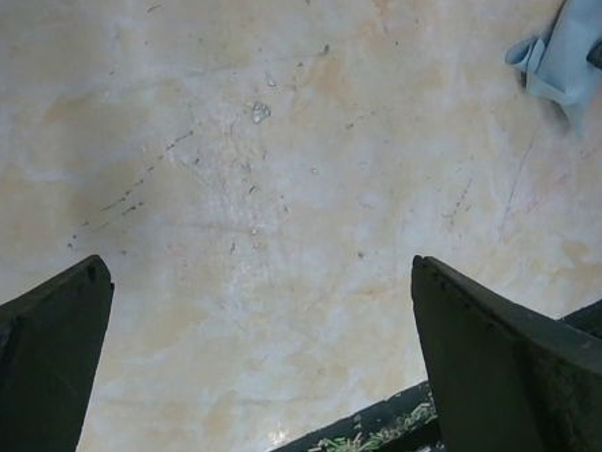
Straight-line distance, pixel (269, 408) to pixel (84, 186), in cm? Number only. 13.9
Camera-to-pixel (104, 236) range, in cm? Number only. 20.7
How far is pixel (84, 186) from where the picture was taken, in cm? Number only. 19.9
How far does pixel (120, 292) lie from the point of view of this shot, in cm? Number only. 21.4
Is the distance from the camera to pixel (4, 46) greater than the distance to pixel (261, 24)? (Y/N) N
